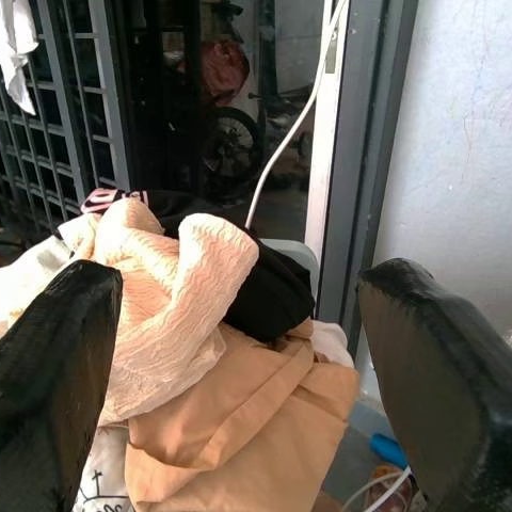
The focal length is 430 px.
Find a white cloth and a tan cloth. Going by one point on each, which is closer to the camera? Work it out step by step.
White cloth: at (8, 18), depth ≈ 111.2 cm
Tan cloth: at (246, 442), depth ≈ 27.0 cm
Compare the depths: 27.0 < 111.2
Closer to the camera: tan cloth
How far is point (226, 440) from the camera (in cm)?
26.6
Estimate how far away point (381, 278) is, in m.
0.096
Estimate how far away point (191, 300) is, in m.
0.262
